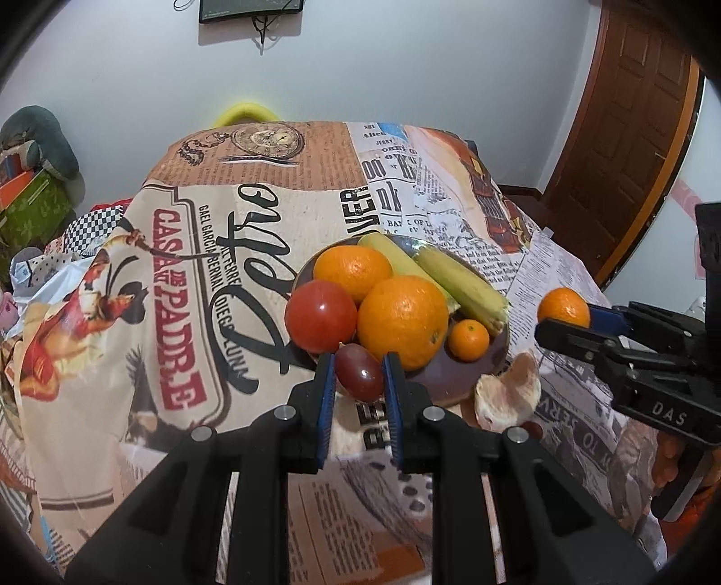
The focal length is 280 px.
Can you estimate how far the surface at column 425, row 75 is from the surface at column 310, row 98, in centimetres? about 56.1 cm
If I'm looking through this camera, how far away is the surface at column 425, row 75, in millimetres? about 1002 mm
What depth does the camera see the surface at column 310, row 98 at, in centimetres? about 97.0 cm
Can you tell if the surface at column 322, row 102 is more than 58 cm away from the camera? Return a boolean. true
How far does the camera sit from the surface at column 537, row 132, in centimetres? about 140.2 cm
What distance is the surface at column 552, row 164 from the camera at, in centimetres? about 159.2 cm
